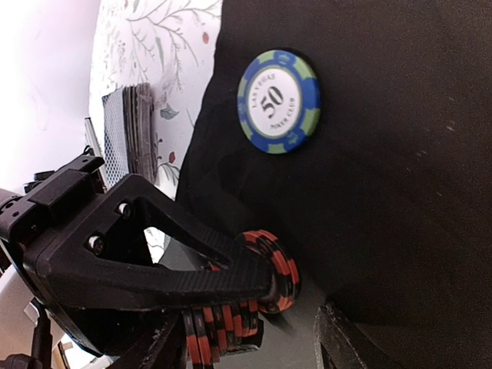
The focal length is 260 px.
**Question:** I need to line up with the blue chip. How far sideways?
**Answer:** Something like 10mm right.

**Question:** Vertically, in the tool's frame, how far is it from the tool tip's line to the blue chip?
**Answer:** Nudge it 75mm up.

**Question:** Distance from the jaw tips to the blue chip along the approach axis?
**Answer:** I'd say 33mm.

